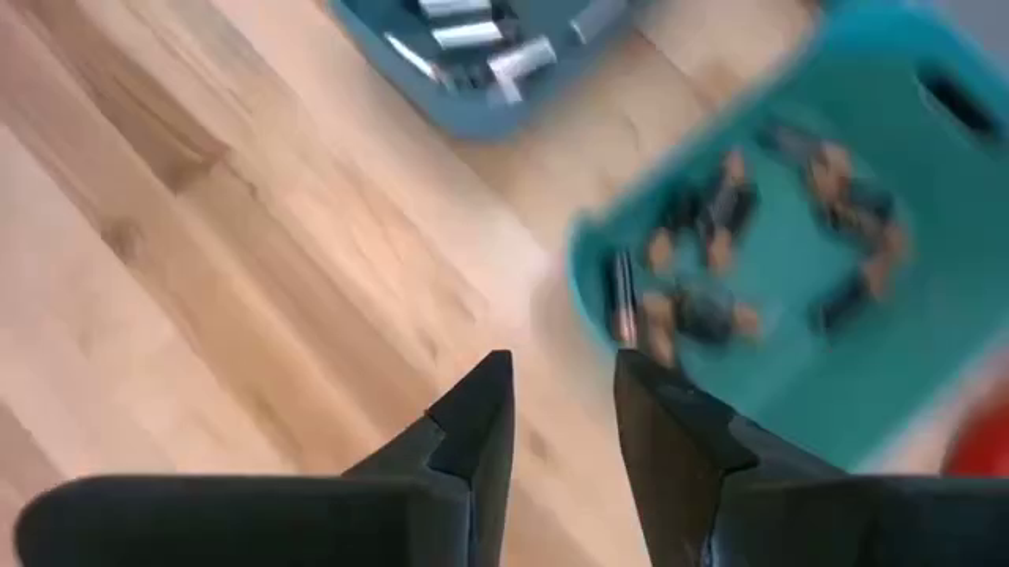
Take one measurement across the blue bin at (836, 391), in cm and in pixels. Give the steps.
Real size ≈ 16.1 cm
Opposite edges: (724, 116), (944, 390)
Size in the image = √((944 − 724)² + (390 − 116)²) = 351 px
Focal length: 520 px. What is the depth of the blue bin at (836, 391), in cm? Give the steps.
Distance = focal length × real size ÷ size in the image = 520 × 16.1 ÷ 351 = 23.9 cm
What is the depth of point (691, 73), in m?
0.30
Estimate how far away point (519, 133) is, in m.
0.29
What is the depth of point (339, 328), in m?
0.27
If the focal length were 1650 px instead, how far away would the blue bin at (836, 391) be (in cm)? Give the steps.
Distance = focal length × real size ÷ size in the image = 1650 × 16.1 ÷ 351 = 75.7 cm
